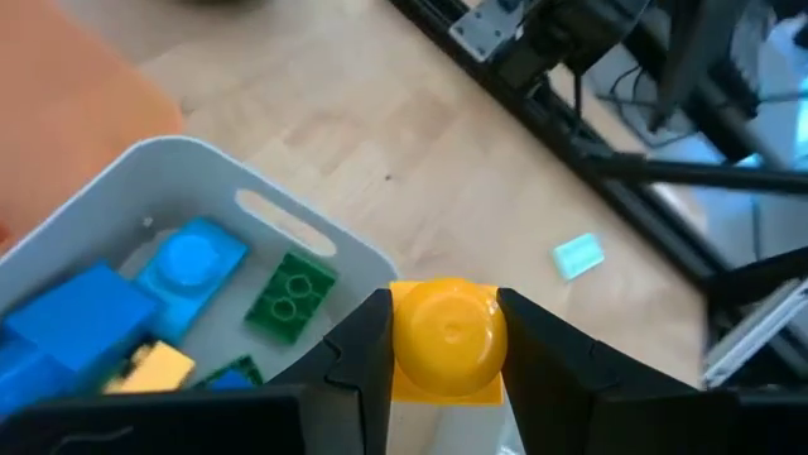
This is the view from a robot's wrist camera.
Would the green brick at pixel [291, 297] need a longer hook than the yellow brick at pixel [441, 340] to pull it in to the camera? Yes
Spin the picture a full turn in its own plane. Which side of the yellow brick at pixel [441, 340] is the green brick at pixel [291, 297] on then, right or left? Left
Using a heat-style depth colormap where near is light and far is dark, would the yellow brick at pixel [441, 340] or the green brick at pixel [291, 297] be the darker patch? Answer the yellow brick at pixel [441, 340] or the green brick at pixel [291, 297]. The green brick
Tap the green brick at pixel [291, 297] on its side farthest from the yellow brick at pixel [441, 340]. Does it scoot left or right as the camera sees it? Right
